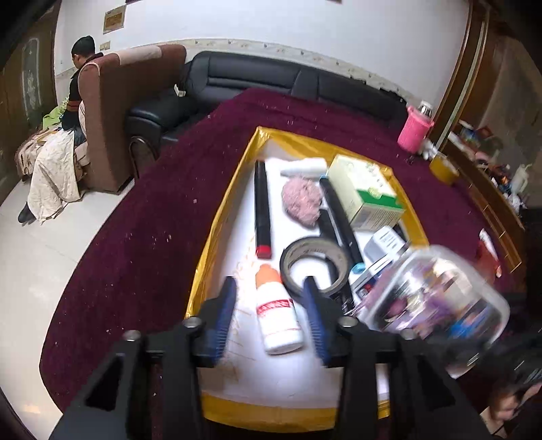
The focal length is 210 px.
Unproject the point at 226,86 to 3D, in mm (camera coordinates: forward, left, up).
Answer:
(1210, 307, 1001)

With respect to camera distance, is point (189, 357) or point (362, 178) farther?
point (362, 178)

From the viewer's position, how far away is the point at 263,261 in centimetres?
18.0

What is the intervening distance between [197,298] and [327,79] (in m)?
1.60

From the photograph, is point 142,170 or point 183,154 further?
point 142,170

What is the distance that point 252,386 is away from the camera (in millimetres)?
111

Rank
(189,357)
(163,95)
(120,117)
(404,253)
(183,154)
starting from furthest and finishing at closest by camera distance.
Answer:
(163,95) → (120,117) → (183,154) → (404,253) → (189,357)

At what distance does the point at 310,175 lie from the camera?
272mm

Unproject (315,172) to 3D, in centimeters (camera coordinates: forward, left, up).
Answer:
(27.0, -6.2, 7.4)

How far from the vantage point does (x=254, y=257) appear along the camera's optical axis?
181 mm

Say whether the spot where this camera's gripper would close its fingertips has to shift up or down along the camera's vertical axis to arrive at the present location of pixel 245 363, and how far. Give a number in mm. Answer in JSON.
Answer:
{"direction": "down", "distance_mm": 59}

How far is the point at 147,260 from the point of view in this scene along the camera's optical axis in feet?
0.50

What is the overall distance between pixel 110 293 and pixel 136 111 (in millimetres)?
1242

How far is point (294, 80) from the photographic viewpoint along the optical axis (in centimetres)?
118.3

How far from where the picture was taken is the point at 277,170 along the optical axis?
27.7 cm

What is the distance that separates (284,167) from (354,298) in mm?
187

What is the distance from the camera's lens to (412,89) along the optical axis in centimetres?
120.4

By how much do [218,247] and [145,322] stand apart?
0.09 meters

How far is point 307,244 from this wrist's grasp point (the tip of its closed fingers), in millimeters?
63

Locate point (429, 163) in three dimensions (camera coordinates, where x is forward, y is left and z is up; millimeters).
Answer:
(534, -543, 218)

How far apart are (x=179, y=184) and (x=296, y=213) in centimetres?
13.6

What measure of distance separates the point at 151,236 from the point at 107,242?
0.05 m

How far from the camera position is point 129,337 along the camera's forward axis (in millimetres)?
64

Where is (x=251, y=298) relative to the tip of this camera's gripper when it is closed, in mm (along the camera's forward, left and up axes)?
(26, 14, -21)

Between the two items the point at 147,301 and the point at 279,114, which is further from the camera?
the point at 279,114

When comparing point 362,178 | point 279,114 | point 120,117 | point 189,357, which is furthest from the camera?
point 120,117

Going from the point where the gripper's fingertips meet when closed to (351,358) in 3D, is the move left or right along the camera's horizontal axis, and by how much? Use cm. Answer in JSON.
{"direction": "right", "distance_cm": 2.9}
